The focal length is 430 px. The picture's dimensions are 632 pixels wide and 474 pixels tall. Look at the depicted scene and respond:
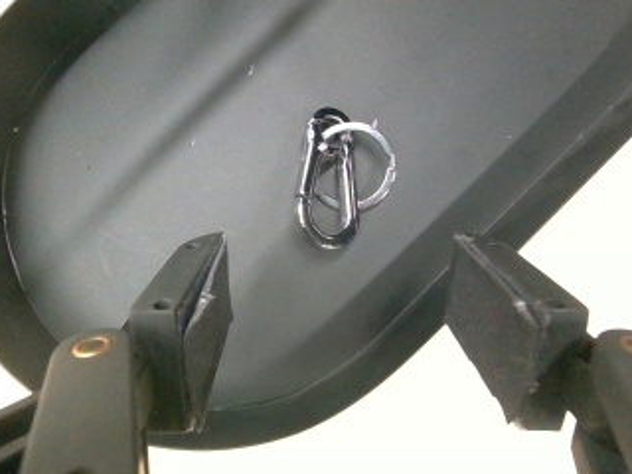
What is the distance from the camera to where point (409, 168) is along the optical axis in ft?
0.513

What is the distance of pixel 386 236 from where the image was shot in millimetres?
155

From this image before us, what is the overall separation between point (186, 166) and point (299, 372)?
82 millimetres

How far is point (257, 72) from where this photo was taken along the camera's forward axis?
0.497 ft

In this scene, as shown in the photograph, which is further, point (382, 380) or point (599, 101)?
point (599, 101)

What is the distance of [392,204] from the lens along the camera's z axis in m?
0.155

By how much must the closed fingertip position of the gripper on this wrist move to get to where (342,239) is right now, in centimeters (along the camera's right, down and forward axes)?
(0.4, -0.7, 3.8)

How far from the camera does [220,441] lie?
4.40 inches

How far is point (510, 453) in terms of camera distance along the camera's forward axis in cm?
15.8

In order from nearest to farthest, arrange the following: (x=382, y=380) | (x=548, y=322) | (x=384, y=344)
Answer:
(x=548, y=322) → (x=382, y=380) → (x=384, y=344)

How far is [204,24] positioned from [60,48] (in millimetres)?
50

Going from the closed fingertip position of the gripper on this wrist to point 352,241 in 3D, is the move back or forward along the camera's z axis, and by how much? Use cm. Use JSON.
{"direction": "forward", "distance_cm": 3.9}

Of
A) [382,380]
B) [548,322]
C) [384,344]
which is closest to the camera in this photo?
[548,322]

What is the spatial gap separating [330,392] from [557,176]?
0.110 meters

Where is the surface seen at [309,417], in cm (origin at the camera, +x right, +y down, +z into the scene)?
(-0.2, 5.4, 12.9)

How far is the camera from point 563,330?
69mm

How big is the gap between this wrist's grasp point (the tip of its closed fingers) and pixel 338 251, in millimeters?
39

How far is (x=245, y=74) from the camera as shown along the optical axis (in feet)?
0.495

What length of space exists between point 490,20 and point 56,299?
0.608 ft

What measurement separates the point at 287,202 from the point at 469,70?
0.083 meters

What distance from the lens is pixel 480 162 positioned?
0.159 metres

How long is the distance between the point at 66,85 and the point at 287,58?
78 mm

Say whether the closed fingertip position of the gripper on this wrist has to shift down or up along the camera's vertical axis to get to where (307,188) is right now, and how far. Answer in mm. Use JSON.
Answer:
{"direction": "up", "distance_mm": 25}

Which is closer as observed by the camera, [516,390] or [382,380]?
[516,390]

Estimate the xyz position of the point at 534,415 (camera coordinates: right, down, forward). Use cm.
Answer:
(3.7, 3.0, 7.4)

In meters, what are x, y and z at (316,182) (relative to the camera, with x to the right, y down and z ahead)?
(0.000, -0.019, 0.153)

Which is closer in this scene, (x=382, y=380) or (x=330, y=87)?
(x=382, y=380)
